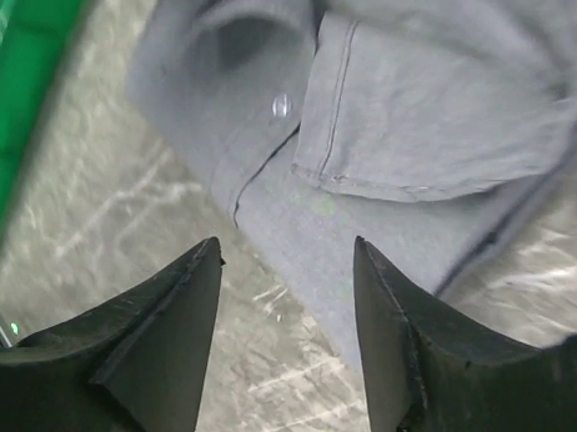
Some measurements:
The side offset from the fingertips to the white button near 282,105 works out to 6 mm to the left.
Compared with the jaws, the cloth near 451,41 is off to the right.
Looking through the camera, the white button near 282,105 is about 258 mm away.
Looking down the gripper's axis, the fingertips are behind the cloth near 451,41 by 107 mm.
